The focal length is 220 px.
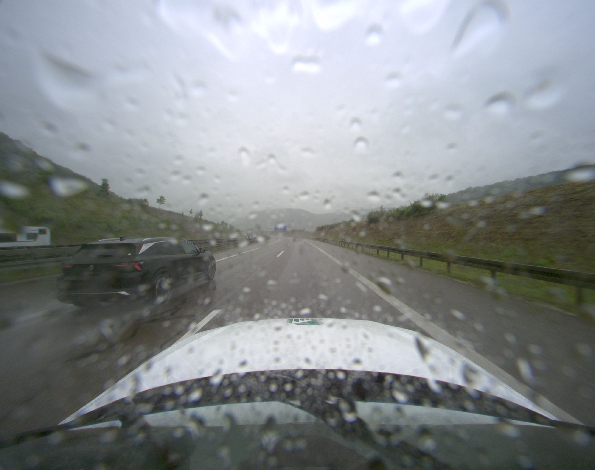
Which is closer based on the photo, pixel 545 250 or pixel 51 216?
pixel 545 250

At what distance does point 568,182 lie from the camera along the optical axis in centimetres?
1358

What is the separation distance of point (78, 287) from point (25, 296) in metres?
0.49

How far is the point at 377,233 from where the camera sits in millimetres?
31896

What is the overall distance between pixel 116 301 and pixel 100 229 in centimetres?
4860

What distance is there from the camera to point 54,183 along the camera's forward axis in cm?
4948

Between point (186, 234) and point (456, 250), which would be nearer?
point (456, 250)

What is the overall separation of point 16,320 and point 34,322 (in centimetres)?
16

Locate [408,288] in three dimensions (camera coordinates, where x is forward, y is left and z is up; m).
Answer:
(6.22, -2.98, -1.50)

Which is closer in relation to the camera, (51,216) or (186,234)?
(51,216)

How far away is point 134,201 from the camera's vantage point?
7124 centimetres

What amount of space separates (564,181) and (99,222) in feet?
192

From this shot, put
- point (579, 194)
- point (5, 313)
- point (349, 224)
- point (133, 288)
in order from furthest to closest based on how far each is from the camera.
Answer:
point (349, 224), point (579, 194), point (133, 288), point (5, 313)

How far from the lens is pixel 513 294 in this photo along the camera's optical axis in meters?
5.50

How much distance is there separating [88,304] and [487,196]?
84.1ft

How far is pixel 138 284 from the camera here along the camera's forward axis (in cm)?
408

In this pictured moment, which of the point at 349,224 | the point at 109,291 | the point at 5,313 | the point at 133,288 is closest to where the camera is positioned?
the point at 5,313

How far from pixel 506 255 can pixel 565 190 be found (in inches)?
267

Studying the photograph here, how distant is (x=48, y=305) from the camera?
2931 millimetres

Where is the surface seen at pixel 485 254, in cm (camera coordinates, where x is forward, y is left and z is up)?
(1153, -952, -104)

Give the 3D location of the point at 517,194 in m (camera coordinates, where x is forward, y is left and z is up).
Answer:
(16.04, -15.53, 2.78)

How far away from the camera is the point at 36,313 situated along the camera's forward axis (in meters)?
2.82

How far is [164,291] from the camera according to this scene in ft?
16.5
